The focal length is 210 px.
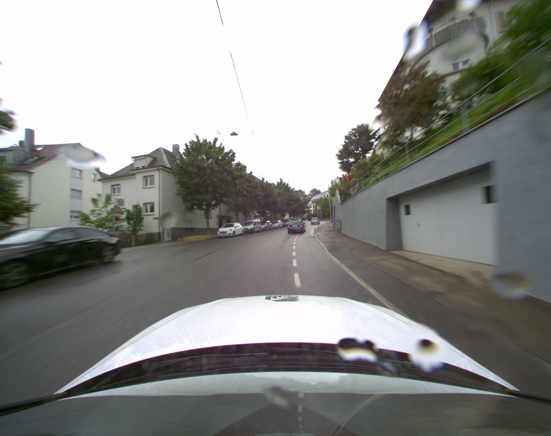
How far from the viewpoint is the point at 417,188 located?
7070 mm

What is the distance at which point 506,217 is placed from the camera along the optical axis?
12.6 ft

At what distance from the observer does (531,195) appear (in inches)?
136

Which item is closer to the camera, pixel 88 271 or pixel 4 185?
pixel 88 271

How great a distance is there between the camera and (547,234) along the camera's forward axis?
3225 millimetres

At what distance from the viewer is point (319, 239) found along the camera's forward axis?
1423 cm

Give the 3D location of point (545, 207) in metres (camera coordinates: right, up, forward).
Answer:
(4.22, 0.15, 3.28)

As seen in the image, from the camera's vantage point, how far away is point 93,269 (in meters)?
6.72

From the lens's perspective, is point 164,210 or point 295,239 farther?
point 164,210

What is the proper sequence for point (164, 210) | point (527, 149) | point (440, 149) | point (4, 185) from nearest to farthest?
point (527, 149) → point (440, 149) → point (4, 185) → point (164, 210)

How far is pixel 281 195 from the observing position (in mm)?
47372

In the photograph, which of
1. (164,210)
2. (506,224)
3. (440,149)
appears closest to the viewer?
(506,224)

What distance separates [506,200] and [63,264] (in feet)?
36.1

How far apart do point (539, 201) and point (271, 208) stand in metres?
42.6

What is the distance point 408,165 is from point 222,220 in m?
27.8

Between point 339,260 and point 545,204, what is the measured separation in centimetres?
504

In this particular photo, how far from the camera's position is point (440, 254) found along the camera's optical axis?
6.45 meters

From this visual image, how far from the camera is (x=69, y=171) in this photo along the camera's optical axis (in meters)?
26.8

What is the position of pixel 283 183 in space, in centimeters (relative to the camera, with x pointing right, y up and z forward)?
(102, 852, 5379)

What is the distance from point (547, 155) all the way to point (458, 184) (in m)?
2.43

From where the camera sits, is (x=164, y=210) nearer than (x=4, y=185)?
No

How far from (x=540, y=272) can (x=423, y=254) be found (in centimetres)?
374

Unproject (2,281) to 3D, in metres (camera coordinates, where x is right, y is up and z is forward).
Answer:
(-6.32, -1.47, 4.71)
